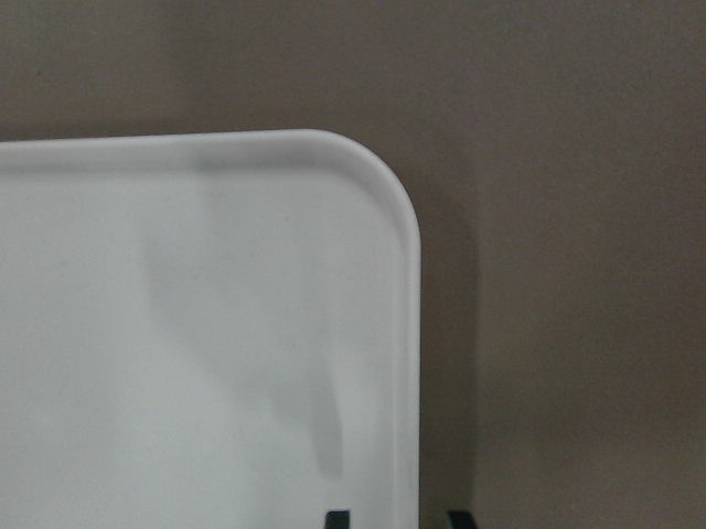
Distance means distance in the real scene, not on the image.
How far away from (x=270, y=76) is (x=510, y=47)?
0.073m

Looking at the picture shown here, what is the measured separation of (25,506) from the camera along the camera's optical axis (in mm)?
198

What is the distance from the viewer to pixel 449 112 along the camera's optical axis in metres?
0.151

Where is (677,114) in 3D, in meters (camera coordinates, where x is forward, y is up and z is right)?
(0.137, 0.040, 0.087)

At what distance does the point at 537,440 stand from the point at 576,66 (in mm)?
113

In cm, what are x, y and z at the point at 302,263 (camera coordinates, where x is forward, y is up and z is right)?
(16.6, 0.0, -1.7)

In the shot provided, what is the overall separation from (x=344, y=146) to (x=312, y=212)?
26 mm

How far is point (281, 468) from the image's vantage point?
0.176 metres

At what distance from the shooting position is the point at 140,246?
17.9 cm

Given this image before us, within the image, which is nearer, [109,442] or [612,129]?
[612,129]

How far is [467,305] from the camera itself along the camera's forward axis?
6.25 inches

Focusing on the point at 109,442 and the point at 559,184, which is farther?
the point at 109,442

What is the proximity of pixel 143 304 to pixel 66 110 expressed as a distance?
75mm

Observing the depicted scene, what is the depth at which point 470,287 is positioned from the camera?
0.517ft

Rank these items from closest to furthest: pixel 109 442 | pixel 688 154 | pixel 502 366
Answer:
pixel 688 154 < pixel 502 366 < pixel 109 442

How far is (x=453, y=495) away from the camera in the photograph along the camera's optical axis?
0.561 feet

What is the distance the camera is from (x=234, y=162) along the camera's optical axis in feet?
0.536

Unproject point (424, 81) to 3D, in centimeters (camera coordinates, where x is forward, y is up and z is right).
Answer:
(15.1, 5.4, 2.1)

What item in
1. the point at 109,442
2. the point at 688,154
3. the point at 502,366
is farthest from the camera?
the point at 109,442

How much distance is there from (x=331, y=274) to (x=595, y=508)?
112 mm

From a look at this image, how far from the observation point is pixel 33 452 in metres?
0.197

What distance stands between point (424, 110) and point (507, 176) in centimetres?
3.2

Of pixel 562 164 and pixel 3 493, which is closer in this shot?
pixel 562 164
